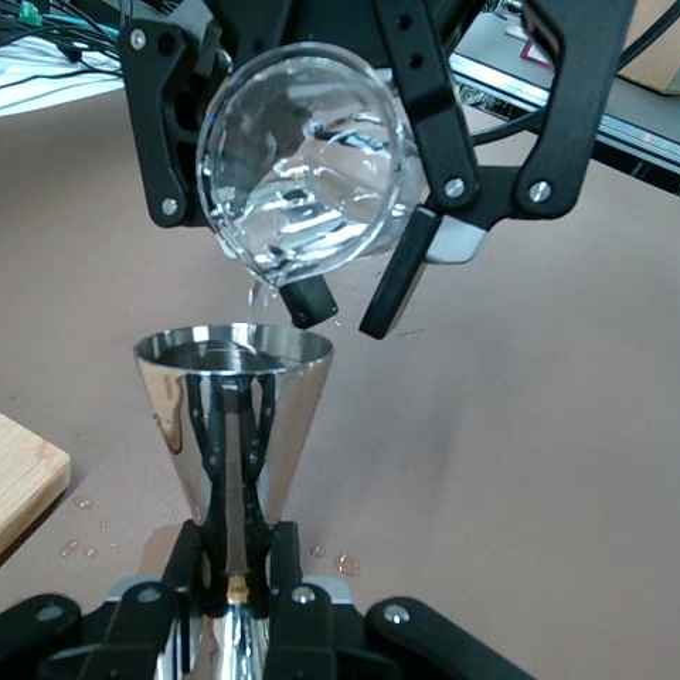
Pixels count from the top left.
The straight-line distance between the cup at column 305, row 177 and the silvery steel jigger at column 235, row 411 is 3.3 in.
The width of the cup is 2.5 in.
From the camera's viewpoint, the farther of the cup and the silvery steel jigger is the cup.
